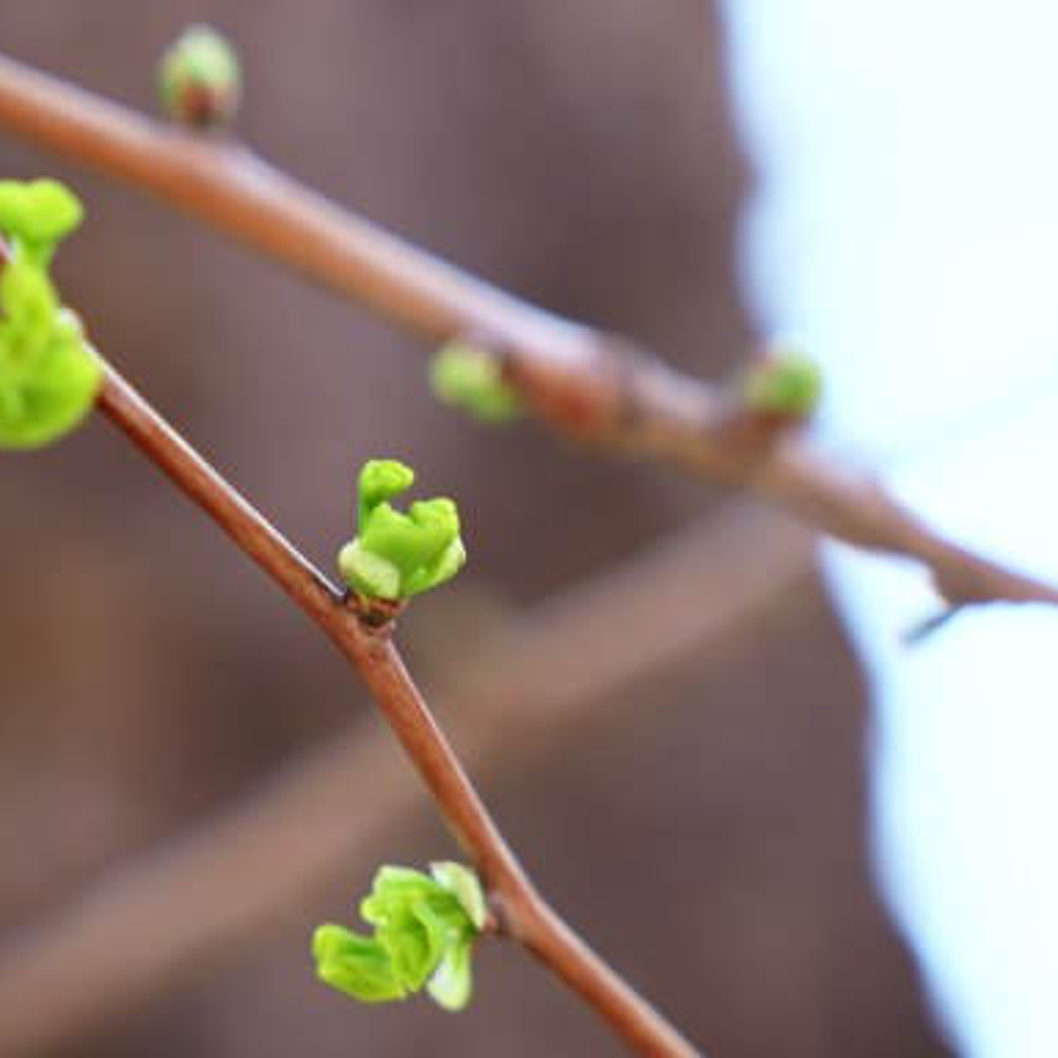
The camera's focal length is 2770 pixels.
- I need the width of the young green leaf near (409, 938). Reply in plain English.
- The young green leaf near (409, 938): about 1.1 centimeters.
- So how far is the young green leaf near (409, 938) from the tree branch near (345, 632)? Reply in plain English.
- Just about 2.7 centimeters.
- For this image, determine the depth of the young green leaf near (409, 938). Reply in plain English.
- Roughly 19.7 centimeters.
